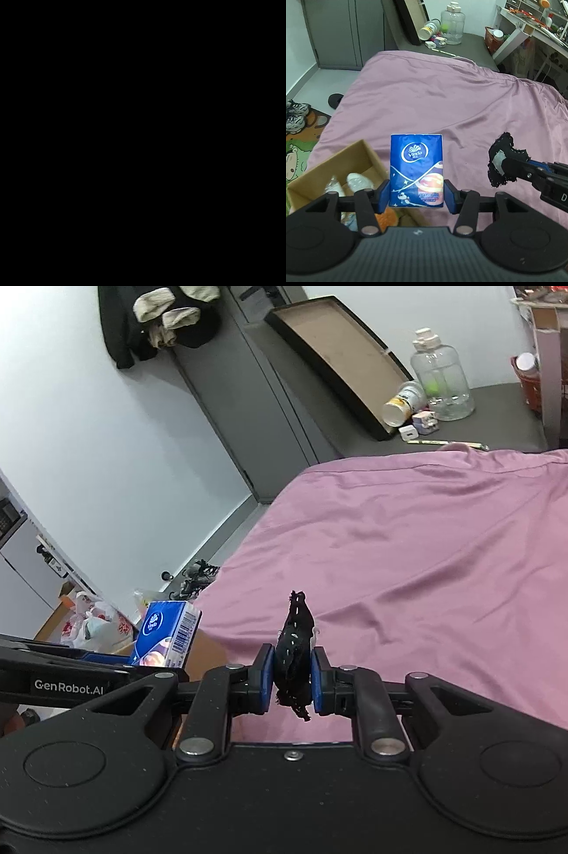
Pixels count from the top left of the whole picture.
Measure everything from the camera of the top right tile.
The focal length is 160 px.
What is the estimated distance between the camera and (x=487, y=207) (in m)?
0.091

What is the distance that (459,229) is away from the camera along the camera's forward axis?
60mm

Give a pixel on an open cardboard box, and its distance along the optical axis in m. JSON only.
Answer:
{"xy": [333, 173], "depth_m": 0.232}

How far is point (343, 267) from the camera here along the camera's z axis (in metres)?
0.035

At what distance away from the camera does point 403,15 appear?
0.535m

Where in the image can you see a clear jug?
(452, 26)

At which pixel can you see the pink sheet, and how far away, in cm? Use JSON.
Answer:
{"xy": [441, 98], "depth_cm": 41.7}

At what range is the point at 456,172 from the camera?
318mm

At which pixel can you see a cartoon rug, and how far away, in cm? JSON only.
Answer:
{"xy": [289, 160], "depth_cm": 71.0}

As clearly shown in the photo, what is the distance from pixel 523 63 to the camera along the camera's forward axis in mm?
742

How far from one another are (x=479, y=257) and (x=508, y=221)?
2.6cm

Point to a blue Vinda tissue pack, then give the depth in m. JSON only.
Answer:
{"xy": [416, 169], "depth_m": 0.145}

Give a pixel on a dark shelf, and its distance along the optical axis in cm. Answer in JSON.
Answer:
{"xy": [463, 43], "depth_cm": 72.8}

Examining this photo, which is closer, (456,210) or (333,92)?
(456,210)

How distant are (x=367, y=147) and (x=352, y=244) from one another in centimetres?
19.4

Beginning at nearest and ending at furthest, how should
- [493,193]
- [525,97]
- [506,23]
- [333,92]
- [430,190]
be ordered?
[430,190]
[493,193]
[525,97]
[506,23]
[333,92]

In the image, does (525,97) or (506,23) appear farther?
(506,23)

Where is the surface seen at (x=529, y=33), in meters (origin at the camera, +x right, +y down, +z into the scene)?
(0.374, -0.383, 0.390)

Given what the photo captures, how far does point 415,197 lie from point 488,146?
0.891ft

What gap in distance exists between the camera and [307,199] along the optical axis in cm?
21.7

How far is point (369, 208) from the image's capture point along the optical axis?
7.5 centimetres

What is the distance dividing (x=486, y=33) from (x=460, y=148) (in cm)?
74.5

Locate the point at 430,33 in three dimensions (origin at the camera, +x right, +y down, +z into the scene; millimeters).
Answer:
(24, -514, 648)
